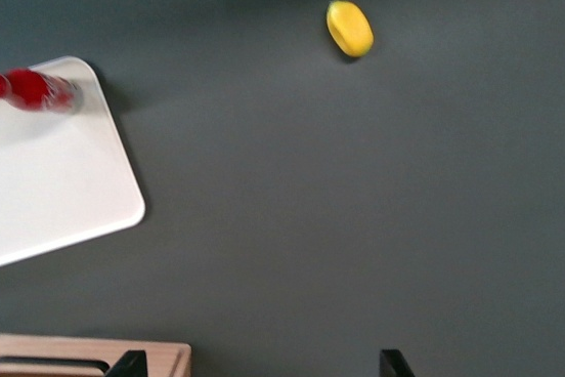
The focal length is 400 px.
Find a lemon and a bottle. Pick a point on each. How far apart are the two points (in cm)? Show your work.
Lemon: at (349, 28), depth: about 56.4 cm
Bottle: at (26, 88), depth: about 44.3 cm
Difference in the image plane: about 40.7 cm
Depth difference = 56.4 - 44.3 = 12.1 cm
Distance = sqrt(difference in the image plane^2 + depth difference^2) = sqrt(40.7^2 + 12.1^2) = 42.5 cm
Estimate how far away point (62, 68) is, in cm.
57.6
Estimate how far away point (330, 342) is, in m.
0.719
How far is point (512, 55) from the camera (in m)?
0.630
